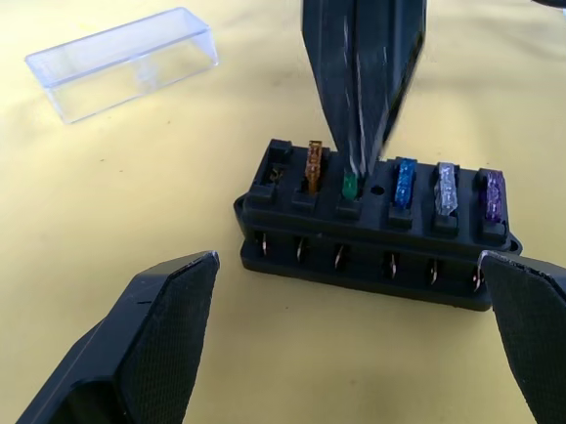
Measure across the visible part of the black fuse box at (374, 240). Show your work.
Physical size ≈ 4.9 cm
Edges: (366, 290), (389, 161)
Size in the image = √((389 − 366)² + (290 − 161)²) = 131 px
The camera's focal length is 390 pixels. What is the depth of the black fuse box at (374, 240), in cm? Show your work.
Distance = focal length × physical size ÷ size in the image = 390 × 4.9 ÷ 131 = 14.6 cm
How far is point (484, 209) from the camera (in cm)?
12.8
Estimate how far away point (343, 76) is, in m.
0.104
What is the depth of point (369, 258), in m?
0.140
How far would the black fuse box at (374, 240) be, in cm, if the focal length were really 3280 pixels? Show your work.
Distance = focal length × physical size ÷ size in the image = 3280 × 4.9 ÷ 131 = 122.7 cm
